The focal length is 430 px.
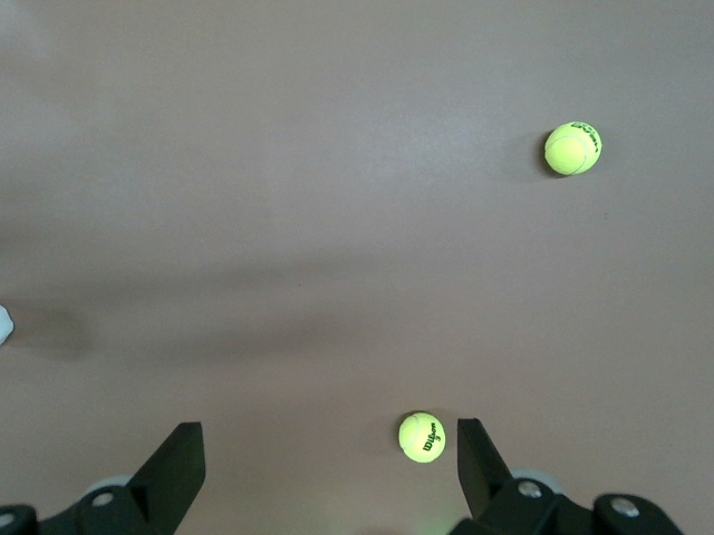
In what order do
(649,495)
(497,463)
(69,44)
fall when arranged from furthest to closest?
(649,495) > (69,44) > (497,463)

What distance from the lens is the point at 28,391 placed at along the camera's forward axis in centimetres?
67.0

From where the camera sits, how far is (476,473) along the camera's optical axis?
124 mm

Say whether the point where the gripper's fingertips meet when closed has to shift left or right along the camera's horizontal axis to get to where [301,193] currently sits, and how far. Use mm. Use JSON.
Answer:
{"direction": "left", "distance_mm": 71}

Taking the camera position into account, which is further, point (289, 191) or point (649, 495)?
point (649, 495)

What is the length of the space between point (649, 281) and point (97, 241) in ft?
2.661

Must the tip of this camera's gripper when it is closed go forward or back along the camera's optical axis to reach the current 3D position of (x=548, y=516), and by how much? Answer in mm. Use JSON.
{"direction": "back", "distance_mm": 69}

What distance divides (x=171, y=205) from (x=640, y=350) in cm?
72.8

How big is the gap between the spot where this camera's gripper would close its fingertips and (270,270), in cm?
48.7

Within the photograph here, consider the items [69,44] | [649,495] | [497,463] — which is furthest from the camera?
[649,495]

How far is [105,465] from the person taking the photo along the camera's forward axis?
2.270 ft

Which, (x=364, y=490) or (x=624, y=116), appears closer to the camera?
(x=624, y=116)

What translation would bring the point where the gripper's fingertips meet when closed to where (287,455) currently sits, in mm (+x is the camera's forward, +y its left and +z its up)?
(521, 104, -237)

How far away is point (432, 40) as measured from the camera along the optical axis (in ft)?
1.885

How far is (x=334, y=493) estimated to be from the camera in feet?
2.285

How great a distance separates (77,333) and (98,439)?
17.8cm

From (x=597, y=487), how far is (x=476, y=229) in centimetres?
46.9

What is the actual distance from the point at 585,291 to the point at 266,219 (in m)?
0.478

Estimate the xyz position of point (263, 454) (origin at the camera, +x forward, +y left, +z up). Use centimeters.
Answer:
(68.5, 15.3, -29.5)

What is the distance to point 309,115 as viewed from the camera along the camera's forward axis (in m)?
0.593

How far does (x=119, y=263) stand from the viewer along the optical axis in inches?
24.89

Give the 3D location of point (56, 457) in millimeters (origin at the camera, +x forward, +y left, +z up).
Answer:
(690, 489, -304)

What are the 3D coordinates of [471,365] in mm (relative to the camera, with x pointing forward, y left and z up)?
(655, -170, -146)

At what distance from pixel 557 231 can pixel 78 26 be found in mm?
716

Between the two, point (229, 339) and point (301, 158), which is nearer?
point (301, 158)

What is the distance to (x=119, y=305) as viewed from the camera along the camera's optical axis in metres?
0.644

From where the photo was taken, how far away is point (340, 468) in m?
0.688
